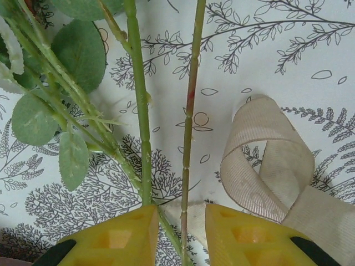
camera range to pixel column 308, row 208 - 8.8 centimetres
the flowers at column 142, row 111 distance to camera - 10.0 centimetres
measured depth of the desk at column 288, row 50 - 9.8 centimetres
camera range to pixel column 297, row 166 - 10.4 centimetres
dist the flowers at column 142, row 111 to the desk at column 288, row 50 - 7.2 centimetres
